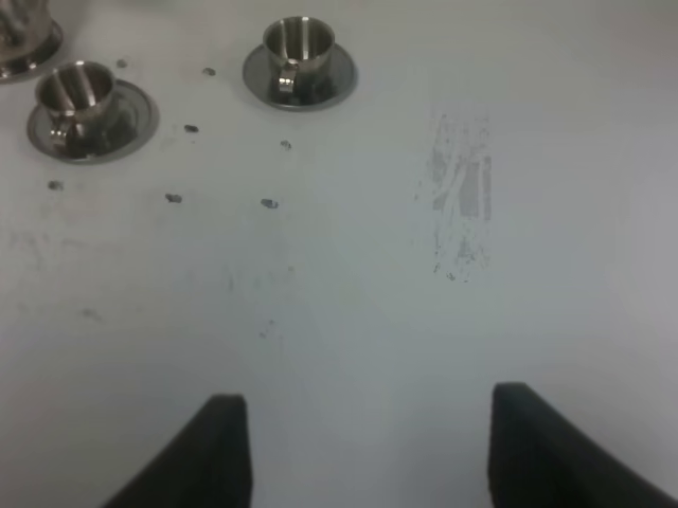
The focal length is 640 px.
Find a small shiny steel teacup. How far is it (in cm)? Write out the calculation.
Position in the image: (300, 41)
Opposite edges: (269, 56), (331, 56)
Size in the image = 331 - 269 = 62 px
Real size: about 5.2 cm
Depth = focal length * real size / size in the image = 640 * 5.2 / 62 = 53.7 cm
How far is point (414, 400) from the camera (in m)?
0.396
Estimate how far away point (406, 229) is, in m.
0.480
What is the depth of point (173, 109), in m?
0.556
